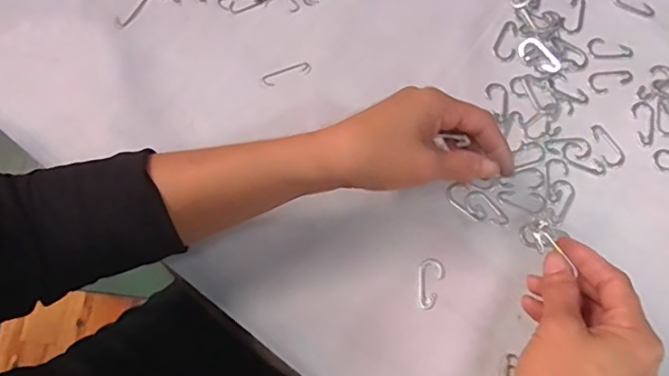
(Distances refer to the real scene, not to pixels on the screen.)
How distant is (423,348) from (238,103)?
0.24 metres

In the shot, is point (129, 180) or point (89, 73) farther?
point (89, 73)

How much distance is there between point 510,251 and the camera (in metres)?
0.39

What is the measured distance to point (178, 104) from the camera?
428 millimetres

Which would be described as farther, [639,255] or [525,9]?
[525,9]

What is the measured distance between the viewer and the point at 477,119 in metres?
0.33

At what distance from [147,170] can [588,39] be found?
1.189 feet

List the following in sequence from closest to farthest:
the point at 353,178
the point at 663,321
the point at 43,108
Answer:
the point at 353,178, the point at 663,321, the point at 43,108

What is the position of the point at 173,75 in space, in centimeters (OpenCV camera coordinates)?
(-13.4, -9.4, 43.2)

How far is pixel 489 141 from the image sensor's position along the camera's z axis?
336mm

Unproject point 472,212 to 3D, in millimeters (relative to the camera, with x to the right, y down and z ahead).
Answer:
(107, 19, 402)

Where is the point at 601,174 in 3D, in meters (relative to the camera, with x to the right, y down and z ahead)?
(0.208, -0.010, 0.405)

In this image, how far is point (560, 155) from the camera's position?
409 mm

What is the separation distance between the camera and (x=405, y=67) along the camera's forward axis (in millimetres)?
429

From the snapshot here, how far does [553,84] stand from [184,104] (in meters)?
0.30

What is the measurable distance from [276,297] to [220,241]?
0.06 meters

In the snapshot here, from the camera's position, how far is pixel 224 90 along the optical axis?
428 mm

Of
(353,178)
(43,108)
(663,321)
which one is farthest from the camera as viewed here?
(43,108)

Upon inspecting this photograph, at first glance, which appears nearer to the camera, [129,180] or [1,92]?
[129,180]

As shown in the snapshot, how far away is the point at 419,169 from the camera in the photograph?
0.32 meters

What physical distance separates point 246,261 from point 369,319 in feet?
0.33

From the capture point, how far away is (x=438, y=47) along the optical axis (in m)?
0.43

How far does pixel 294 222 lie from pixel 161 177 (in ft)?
0.38
